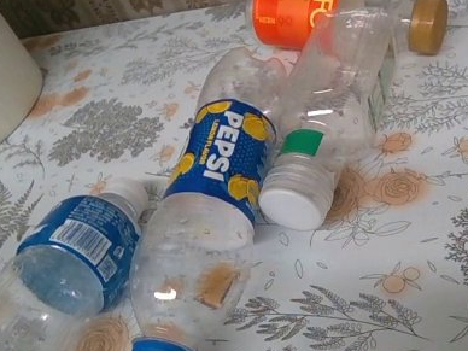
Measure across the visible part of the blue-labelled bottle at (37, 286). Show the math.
Actual size: about 5.2 cm
Edge pixels: (11, 260), (80, 329)
Apparent size = sqrt((80 - 11)^2 + (329 - 260)^2) = 98 px
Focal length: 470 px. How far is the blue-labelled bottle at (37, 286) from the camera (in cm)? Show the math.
Distance from the camera = focal length * actual size / apparent size = 470 * 5.2 / 98 = 24.9 cm
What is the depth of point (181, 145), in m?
0.385
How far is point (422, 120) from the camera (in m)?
0.322
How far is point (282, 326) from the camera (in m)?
0.256
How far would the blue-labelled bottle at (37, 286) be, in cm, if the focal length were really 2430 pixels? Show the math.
Distance from the camera = focal length * actual size / apparent size = 2430 * 5.2 / 98 = 128.9 cm
